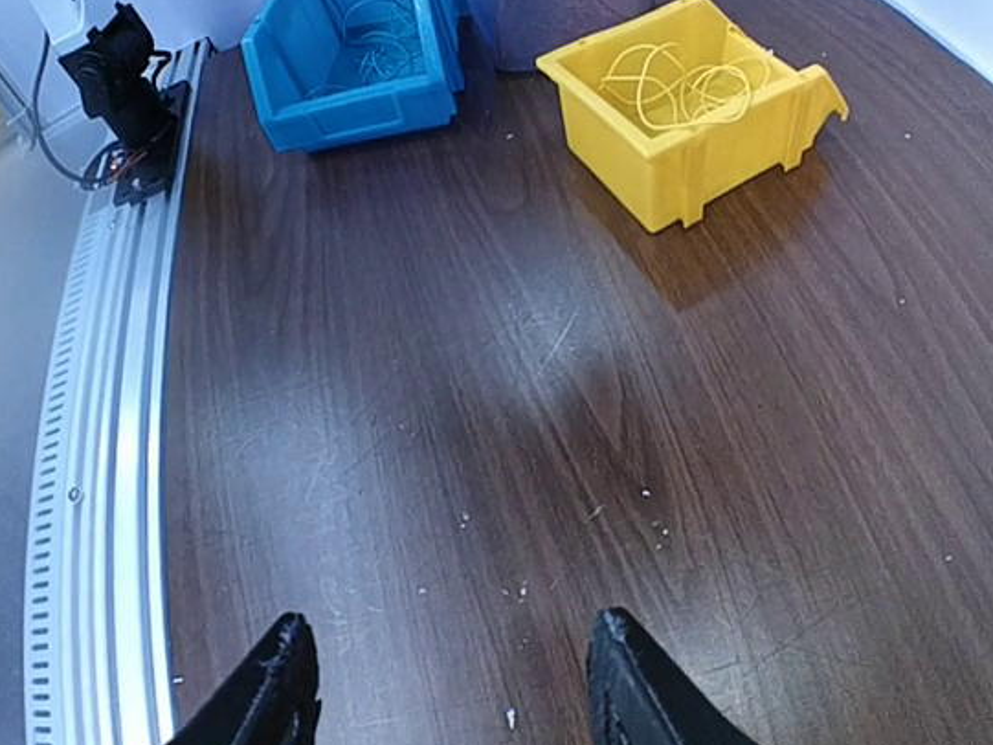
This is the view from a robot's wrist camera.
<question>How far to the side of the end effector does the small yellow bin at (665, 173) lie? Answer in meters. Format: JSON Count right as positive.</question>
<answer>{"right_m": 0.118}</answer>
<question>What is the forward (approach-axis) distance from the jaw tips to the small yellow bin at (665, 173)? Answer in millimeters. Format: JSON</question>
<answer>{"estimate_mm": 262}</answer>
